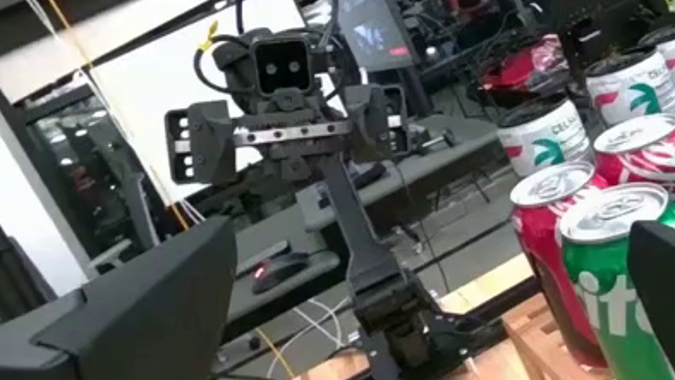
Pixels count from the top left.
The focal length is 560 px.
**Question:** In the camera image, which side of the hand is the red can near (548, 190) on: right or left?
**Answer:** Right.

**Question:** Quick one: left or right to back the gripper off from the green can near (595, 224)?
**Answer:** Left.

